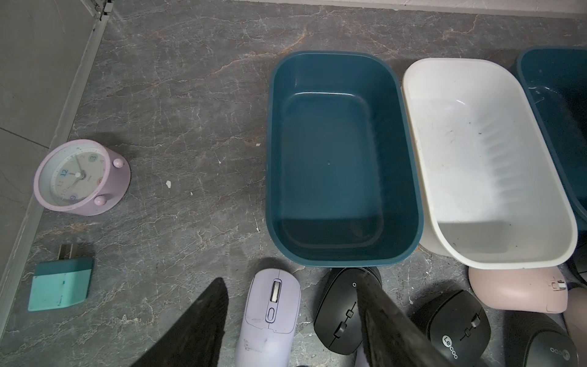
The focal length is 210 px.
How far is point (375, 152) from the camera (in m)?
0.293
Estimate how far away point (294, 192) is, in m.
0.277
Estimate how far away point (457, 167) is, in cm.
29.9
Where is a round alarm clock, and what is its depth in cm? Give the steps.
Position in the image: (82, 176)
Edges: (76, 213), (88, 139)
Size in pixels = √((88 - 76)² + (213 - 139)²) = 75 px
Real size ≈ 8.4 cm
Distance = focal length × real size / size in pixels = 210 × 8.4 / 75 = 23.5 cm
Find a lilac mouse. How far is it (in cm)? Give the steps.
Position in the image: (272, 309)
Edges: (244, 315), (295, 326)
Size in pixels = √((295 - 244)² + (326 - 315)²) = 52 px
Real size ≈ 5.4 cm
Distance = focal length × real size / size in pixels = 210 × 5.4 / 52 = 21.8 cm
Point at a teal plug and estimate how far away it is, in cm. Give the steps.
Position in the image: (60, 286)
Edges: (56, 308), (67, 246)
Size in pixels = √((67 - 56)² + (308 - 246)²) = 63 px
Real size ≈ 6.7 cm
Distance = focal length × real size / size in pixels = 210 × 6.7 / 63 = 22.3 cm
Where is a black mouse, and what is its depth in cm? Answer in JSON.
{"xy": [337, 323], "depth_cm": 21.9}
